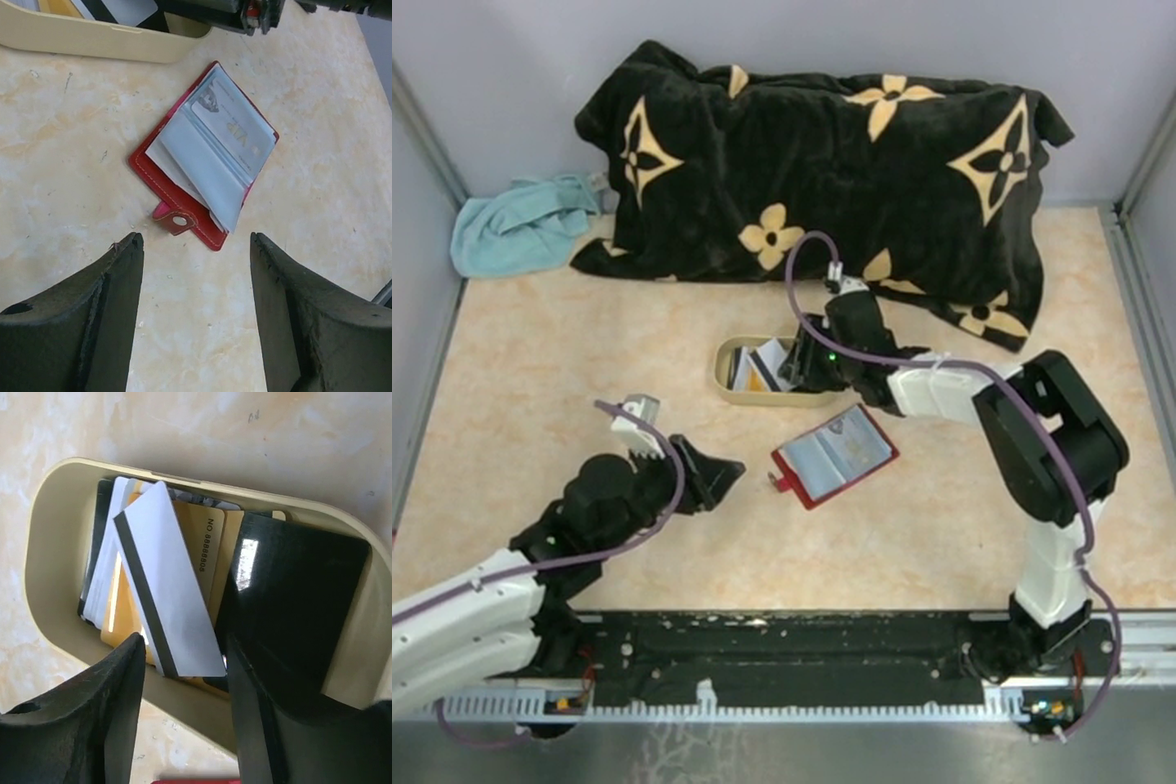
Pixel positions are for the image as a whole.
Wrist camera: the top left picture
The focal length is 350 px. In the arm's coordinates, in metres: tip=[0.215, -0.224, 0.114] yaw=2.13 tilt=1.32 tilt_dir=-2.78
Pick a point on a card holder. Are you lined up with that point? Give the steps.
Card holder: at (203, 155)
Going straight down, the gripper lands at: (100, 274)
Error right in the image ≈ 0.072 m
Error up in the image ≈ 0.101 m
Image right, in the arm's axes = (cos(yaw), sin(yaw)) = (cos(2.13), sin(2.13)) = (-0.531, 0.848)
Image up, in the arm's axes = (-sin(yaw), cos(yaw)) = (-0.848, -0.531)
Move = error right * image right + error up * image up = 0.072 * (-0.531, 0.848) + 0.101 * (-0.848, -0.531) = (-0.124, 0.007) m
Goal = tip + move = (0.215, -0.224) + (-0.124, 0.007) = (0.091, -0.217) m
Length of the move = sqrt((-0.124)^2 + 0.007^2) = 0.124 m
Lined up (within 0.02 m)? 0.124 >= 0.02, so no
